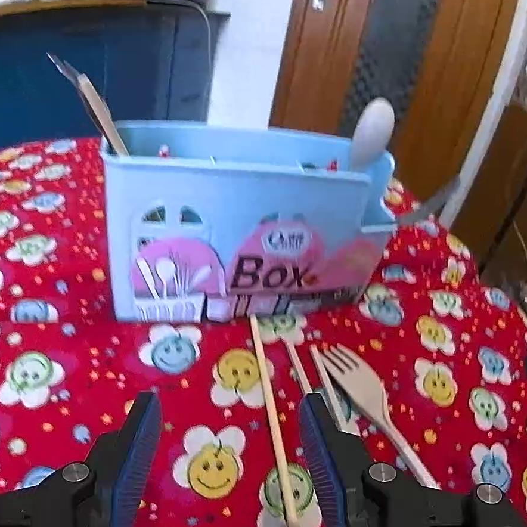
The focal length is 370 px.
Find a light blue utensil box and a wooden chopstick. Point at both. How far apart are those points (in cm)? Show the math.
Light blue utensil box: at (246, 222), depth: about 19.3 cm
Wooden chopstick: at (256, 335), depth: about 22.8 cm
Difference across the image: about 6.3 cm
Depth difference = 22.8 - 19.3 = 3.5 cm
Total distance = sqrt(difference across the image^2 + depth difference^2) = sqrt(6.3^2 + 3.5^2) = 7.2 cm
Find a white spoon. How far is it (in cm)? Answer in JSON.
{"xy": [375, 125], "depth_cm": 22.3}
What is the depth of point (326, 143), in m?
0.234
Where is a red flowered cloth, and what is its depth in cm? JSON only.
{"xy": [1, 362], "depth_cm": 18.9}
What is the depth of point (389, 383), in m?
0.216
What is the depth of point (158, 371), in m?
0.204
